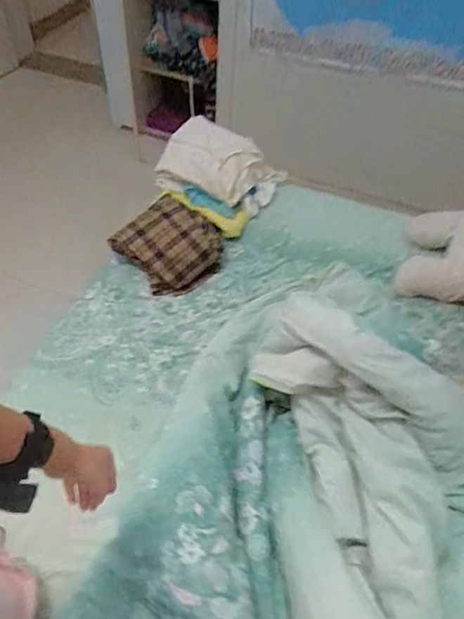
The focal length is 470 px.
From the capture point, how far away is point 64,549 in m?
0.828

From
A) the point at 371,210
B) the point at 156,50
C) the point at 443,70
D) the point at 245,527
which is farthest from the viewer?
the point at 156,50

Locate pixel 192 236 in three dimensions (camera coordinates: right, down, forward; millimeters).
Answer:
(-100, -183, 1183)

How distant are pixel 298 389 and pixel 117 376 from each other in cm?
41.5

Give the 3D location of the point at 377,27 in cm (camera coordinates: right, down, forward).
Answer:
(52.8, -102.2, 170.2)

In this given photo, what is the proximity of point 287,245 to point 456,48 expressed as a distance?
3.435 feet

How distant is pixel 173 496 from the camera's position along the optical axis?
2.556 ft

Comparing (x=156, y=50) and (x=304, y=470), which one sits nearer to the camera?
(x=304, y=470)

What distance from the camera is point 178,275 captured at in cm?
119.6

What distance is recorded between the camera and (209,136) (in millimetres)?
1357

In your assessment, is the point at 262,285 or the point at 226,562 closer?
the point at 226,562

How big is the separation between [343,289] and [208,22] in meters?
1.796

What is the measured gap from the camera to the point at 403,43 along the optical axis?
173.6 cm

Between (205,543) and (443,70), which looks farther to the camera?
(443,70)

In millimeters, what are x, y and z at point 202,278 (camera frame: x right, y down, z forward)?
(-78, -80, 1231)

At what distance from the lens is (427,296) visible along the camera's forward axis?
3.930ft

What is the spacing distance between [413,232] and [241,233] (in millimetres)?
481

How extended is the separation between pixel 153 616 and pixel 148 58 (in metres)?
2.417

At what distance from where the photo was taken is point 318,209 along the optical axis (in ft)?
4.570

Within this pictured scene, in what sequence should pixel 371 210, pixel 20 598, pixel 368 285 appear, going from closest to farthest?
pixel 20 598
pixel 368 285
pixel 371 210

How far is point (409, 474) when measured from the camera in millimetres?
815

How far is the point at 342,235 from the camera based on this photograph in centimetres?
133.3

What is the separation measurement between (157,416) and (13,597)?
0.382 metres
